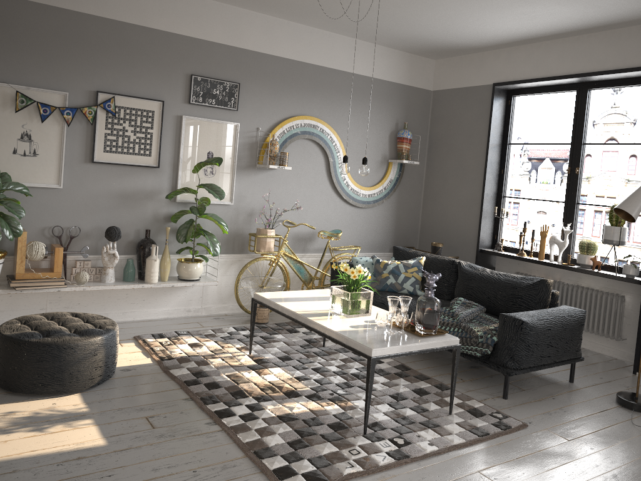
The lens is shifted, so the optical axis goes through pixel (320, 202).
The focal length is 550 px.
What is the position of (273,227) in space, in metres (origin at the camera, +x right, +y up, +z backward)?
(-0.48, -0.25, -5.58)

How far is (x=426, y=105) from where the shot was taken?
6.84 meters

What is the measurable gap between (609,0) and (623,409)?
306cm

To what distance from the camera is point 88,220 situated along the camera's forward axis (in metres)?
4.75

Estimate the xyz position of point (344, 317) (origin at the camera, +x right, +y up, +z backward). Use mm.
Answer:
(162, -775, -3729)

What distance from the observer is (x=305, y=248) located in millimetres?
6020

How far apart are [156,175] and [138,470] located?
9.68ft

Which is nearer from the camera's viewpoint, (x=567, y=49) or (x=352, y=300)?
(x=352, y=300)

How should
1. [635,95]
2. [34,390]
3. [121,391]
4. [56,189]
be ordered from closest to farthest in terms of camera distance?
[34,390]
[121,391]
[56,189]
[635,95]

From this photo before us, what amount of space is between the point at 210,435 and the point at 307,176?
3.37m

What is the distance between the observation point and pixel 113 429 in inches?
116

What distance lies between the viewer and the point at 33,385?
324 centimetres

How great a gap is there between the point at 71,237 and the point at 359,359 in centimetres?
260

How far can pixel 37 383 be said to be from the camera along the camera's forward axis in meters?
3.24

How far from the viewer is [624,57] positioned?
16.2 ft

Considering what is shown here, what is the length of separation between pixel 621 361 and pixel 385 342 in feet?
10.0

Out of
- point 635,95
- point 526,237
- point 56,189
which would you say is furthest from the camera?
point 526,237

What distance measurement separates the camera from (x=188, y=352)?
166 inches

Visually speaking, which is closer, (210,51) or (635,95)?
(210,51)

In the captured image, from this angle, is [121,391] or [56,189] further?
[56,189]

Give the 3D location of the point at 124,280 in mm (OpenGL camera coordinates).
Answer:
(-1698, -677, -4792)

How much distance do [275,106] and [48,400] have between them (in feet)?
11.2

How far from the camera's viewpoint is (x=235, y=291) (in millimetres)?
5362
